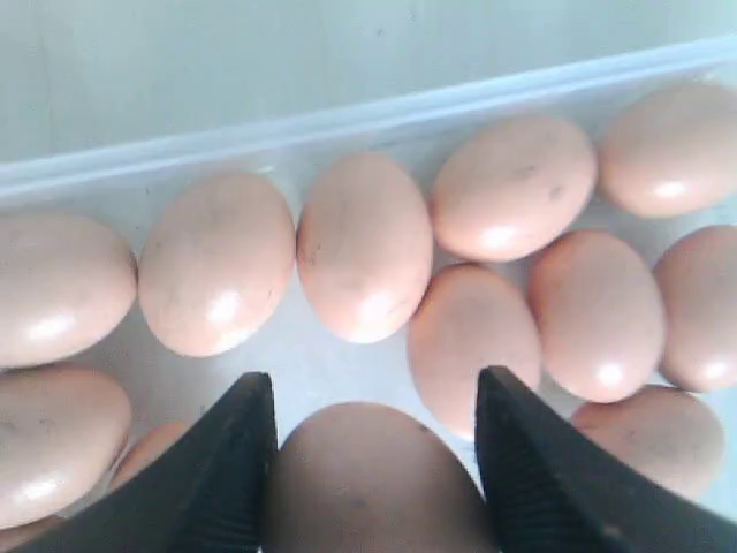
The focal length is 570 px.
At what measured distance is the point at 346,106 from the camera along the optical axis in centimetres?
20.0

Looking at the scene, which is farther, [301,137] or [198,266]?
[301,137]

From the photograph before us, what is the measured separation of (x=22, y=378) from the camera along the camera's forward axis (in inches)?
6.28

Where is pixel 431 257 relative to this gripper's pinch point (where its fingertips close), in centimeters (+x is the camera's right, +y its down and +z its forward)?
(1.8, -3.3, 5.4)

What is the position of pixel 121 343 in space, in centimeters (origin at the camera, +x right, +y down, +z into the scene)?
(-8.4, 3.1, 19.5)

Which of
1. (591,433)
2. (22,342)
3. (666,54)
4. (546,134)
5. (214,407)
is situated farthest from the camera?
(666,54)

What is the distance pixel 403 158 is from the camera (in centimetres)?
20.6

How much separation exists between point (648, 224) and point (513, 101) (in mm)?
71

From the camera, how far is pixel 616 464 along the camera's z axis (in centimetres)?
8.0

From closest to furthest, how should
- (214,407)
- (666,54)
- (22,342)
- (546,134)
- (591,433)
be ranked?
1. (214,407)
2. (22,342)
3. (546,134)
4. (591,433)
5. (666,54)

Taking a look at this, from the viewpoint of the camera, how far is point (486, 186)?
17.0cm

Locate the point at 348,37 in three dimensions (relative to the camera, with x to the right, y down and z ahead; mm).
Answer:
(-6, -75, 198)

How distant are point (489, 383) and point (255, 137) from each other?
0.126 metres

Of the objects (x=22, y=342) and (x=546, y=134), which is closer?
(x=22, y=342)

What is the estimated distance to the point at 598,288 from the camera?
177 mm

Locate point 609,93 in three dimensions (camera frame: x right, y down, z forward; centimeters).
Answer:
(9.2, -6.1, 21.8)

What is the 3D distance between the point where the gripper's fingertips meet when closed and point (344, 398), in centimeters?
9.6

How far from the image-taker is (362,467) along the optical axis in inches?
3.92

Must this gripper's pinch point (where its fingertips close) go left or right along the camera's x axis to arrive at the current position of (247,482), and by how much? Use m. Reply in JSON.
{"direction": "left", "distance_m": 0.022}

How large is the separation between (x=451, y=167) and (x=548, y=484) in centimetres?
11.3

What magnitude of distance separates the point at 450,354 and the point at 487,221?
0.042 meters

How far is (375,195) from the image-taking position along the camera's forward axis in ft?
0.533

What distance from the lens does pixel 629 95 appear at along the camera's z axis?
21.9 cm

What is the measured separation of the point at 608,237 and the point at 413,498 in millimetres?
123

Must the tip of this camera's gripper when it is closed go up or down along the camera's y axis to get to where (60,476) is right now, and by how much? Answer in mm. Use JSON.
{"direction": "down", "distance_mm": 27}

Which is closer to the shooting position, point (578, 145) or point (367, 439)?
point (367, 439)

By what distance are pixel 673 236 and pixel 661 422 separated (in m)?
0.076
